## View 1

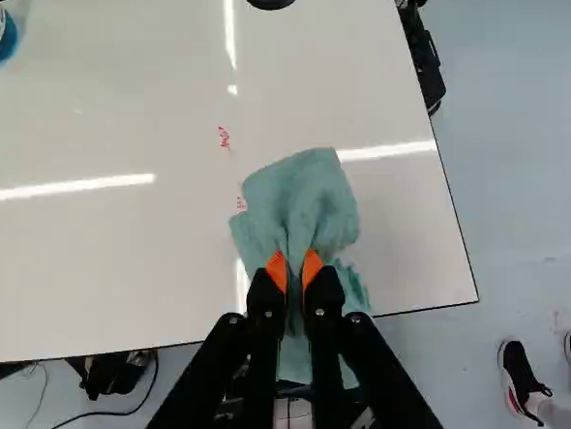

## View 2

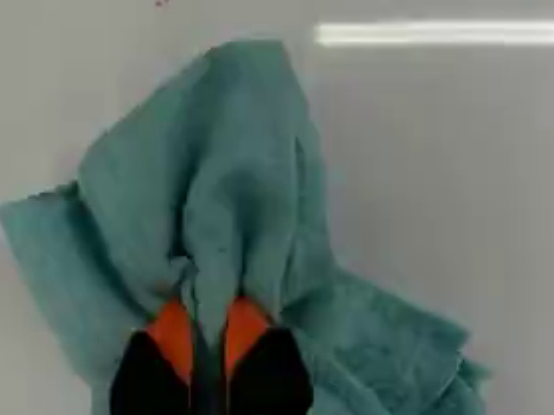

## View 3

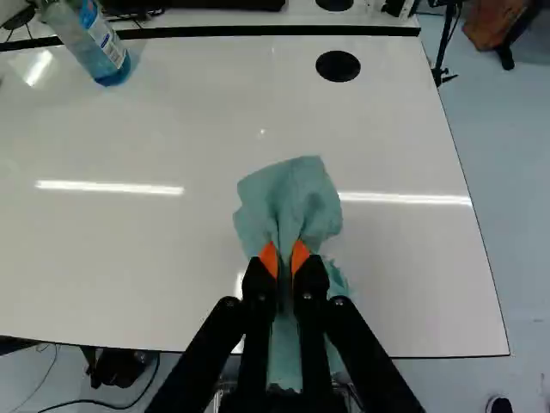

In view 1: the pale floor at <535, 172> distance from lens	107 cm.
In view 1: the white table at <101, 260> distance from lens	28 cm.
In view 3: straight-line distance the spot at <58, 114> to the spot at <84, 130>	7 cm.
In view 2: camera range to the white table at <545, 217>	23 cm.
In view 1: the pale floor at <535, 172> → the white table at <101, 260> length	167 cm.
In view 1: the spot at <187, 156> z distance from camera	31 cm.
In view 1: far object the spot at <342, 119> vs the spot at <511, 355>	The spot at <511, 355>.
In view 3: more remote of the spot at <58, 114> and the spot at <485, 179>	The spot at <485, 179>.
